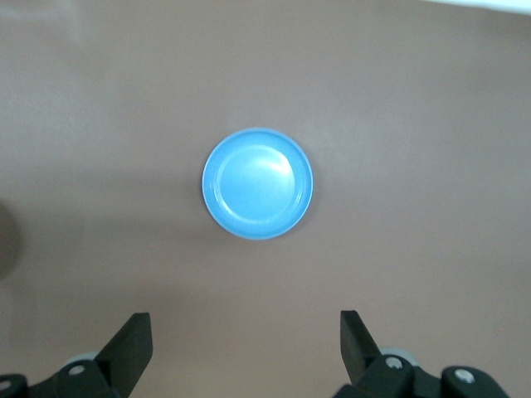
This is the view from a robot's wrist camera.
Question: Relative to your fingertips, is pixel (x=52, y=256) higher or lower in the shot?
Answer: higher

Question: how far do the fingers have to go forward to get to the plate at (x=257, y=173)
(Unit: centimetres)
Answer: 43.1

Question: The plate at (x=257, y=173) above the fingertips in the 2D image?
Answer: yes

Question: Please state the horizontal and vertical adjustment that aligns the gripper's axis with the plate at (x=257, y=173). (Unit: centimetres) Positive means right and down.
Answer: [-0.3, -5.9]

